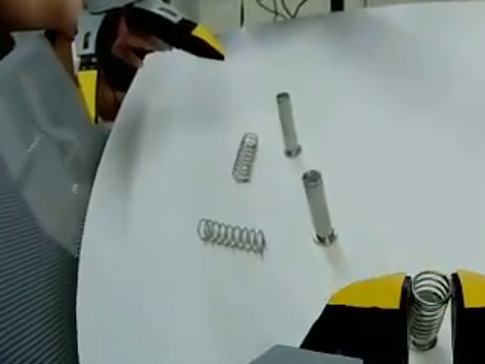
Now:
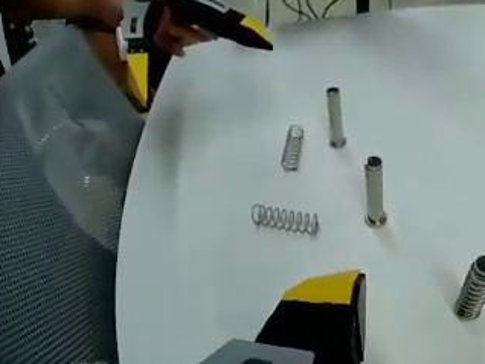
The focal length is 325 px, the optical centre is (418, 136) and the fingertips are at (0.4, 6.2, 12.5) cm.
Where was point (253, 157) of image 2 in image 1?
[205, 168]
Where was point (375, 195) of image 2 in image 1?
[320, 212]
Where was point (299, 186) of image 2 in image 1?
[250, 199]
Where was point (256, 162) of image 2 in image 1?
[208, 173]
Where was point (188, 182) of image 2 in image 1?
[141, 194]
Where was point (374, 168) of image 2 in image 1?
[313, 183]
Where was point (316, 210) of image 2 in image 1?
[262, 226]
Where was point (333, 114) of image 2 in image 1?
[285, 122]
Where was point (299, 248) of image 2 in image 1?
[248, 266]
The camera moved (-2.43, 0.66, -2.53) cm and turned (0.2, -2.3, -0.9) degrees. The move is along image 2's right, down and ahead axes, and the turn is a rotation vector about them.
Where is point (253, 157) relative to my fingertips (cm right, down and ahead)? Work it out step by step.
Same point in image 1: (205, 168)
Lens distortion: too large to triangulate
Estimated depth ≈ 28.2 cm
Right of the camera ≈ -15.8 cm
Down from the camera ≈ 2.1 cm
Offset = (right, down, depth) - fingertips = (-15.8, 2.1, 28.2) - (0.4, 6.2, 12.5) = (-16.2, -4.1, 15.7) cm
If I closed now, would that point be between the fingertips? no
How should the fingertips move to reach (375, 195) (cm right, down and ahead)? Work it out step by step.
Same point in image 1: (320, 212)
Lens distortion: too large to triangulate
Estimated depth ≈ 21.5 cm
Right of the camera = (x - centre x) * depth / focal length = (375 - 418) * 21.5 / 325 = -2.8 cm
Down from the camera = (y - centre y) * depth / focal length = (195 - 136) * 21.5 / 325 = 3.9 cm
Offset = (right, down, depth) - fingertips = (-2.8, 3.9, 21.5) - (0.4, 6.2, 12.5) = (-3.2, -2.3, 9.0) cm
If I closed now, would that point be between the fingertips? no
